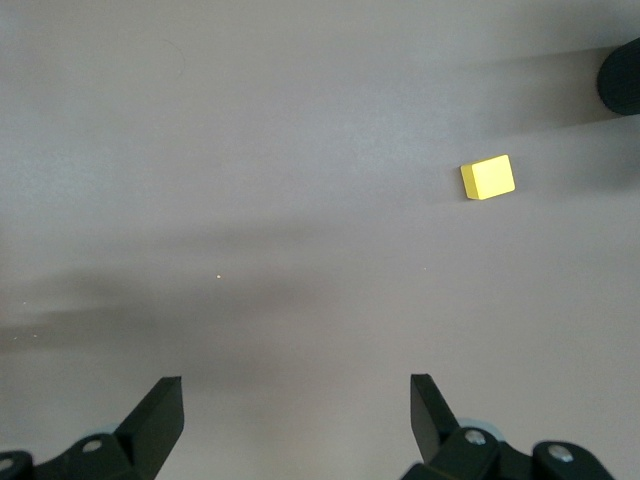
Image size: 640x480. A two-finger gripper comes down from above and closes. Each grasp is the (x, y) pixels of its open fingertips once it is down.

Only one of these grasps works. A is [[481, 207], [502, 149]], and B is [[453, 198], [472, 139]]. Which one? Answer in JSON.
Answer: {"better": "A", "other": "slips"}

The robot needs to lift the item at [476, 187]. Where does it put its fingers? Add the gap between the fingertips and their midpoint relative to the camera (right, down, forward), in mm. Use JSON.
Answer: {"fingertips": [[466, 157], [502, 197]], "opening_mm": 78, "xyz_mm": [228, -90, 542]}

